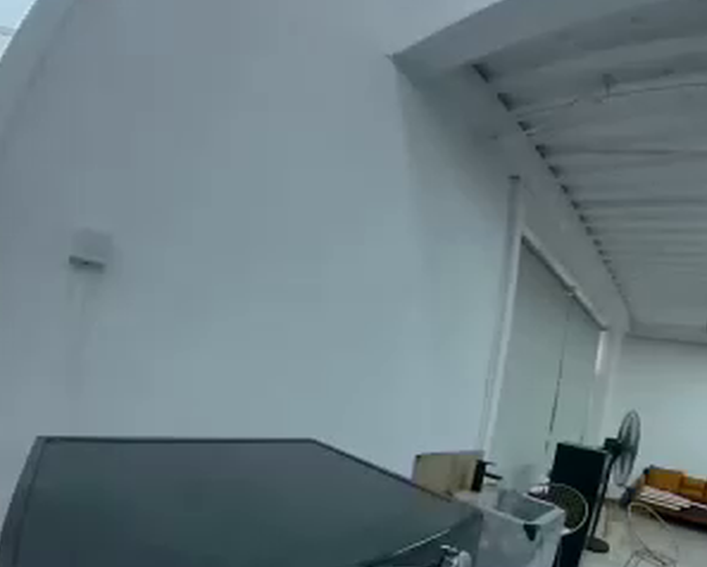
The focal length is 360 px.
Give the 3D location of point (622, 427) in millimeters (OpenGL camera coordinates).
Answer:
(2677, -1246, -2814)

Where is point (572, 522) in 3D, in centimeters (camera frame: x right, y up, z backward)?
(160.7, -160.9, -191.1)

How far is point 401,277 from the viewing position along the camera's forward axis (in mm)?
1449

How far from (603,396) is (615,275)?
1.972m

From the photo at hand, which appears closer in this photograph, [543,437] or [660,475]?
[543,437]

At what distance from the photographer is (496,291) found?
6.528 feet

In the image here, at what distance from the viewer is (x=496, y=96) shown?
74.28 inches

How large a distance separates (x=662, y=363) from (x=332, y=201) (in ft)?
18.278

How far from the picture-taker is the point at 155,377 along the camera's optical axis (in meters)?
0.824

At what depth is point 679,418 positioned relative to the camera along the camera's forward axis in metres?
3.744

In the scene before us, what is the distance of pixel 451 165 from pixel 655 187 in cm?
155.7

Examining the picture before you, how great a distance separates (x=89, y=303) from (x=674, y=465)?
20.739ft

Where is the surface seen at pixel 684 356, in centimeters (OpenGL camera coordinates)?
(474.6, -69.4, -400.1)

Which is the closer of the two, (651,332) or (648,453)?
(648,453)

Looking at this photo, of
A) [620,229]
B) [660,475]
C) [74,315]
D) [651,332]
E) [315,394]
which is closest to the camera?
[74,315]

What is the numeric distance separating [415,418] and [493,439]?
3.877 ft

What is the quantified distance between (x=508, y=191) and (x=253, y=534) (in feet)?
7.485

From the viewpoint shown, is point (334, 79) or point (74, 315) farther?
point (334, 79)

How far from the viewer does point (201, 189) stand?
3.163 feet

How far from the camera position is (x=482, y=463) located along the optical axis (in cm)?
164.5

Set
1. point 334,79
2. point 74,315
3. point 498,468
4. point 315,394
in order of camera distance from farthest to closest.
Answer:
point 498,468
point 334,79
point 315,394
point 74,315

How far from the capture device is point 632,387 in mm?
4388

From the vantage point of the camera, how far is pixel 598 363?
4.309 meters
